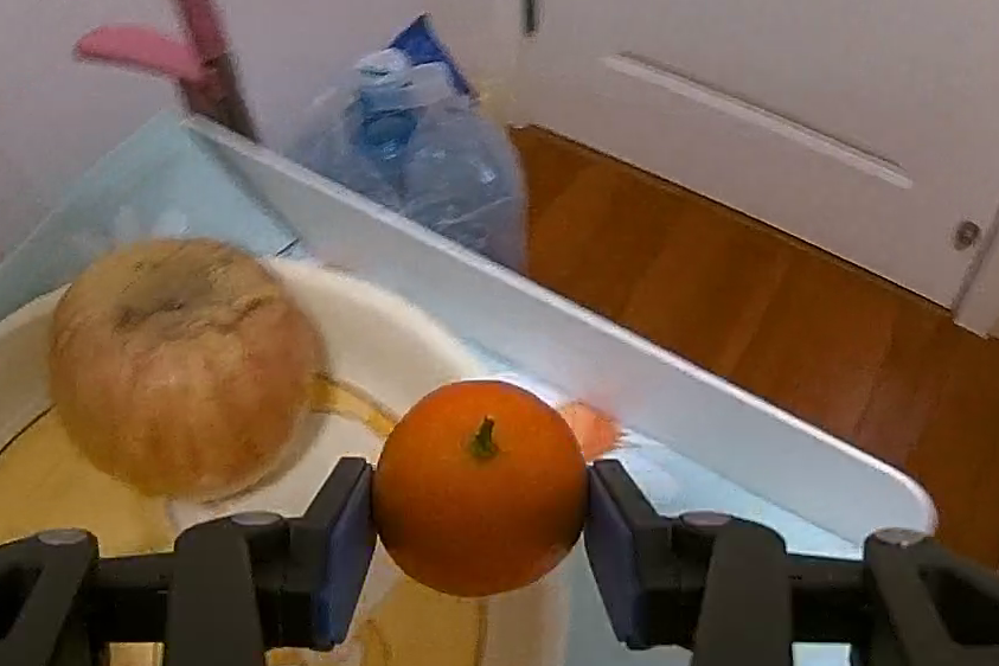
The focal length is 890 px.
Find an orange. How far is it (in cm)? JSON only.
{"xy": [476, 495], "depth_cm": 12.9}
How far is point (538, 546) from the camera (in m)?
0.131
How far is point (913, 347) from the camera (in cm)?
119.4
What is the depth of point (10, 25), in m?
0.688
